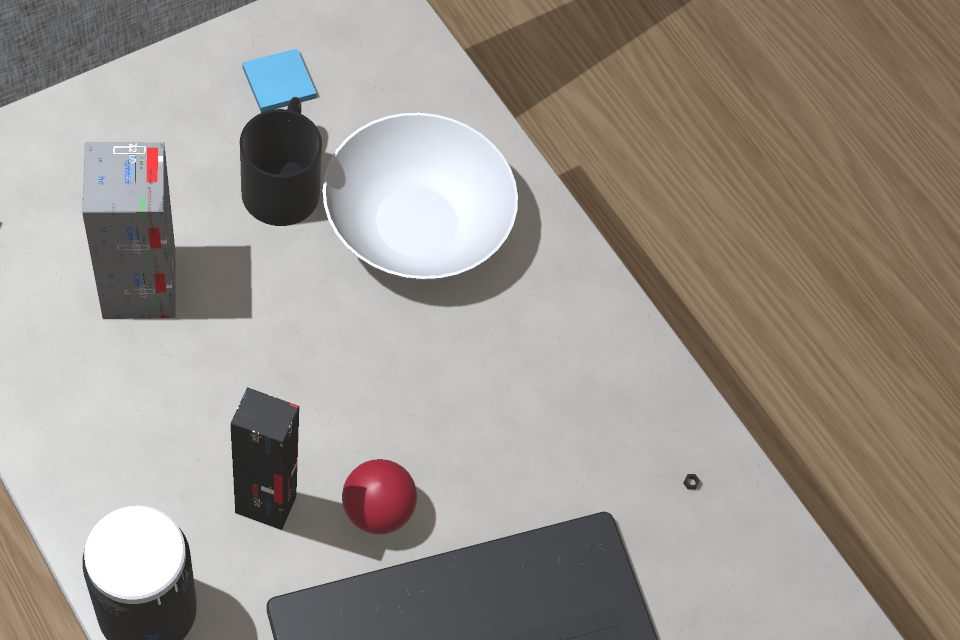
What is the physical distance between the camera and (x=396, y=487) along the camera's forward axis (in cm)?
144.4

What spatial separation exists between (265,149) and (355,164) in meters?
0.09

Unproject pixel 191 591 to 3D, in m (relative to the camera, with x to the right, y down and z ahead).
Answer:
(-0.238, 0.224, 1.366)

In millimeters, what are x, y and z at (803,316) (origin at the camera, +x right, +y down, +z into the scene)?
(499, -5, 2554)

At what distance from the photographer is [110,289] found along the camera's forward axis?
1511 mm

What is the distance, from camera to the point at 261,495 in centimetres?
142.5

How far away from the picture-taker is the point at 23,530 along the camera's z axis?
2258 mm

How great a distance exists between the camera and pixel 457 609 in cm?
145.3

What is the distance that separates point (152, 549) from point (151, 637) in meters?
0.10

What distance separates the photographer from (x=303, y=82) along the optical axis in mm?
1701

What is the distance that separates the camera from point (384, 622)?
144.0 cm

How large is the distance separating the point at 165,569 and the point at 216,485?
20.1 cm

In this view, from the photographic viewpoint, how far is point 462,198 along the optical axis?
1.66 m

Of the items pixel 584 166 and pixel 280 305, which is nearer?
pixel 280 305

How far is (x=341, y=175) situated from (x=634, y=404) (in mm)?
362

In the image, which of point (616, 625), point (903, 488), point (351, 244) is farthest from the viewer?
point (903, 488)

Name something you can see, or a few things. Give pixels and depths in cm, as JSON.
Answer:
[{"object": "box", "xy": [265, 457], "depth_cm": 134.9}, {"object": "mug", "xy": [281, 154], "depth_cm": 165.1}]

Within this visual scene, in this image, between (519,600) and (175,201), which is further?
(175,201)
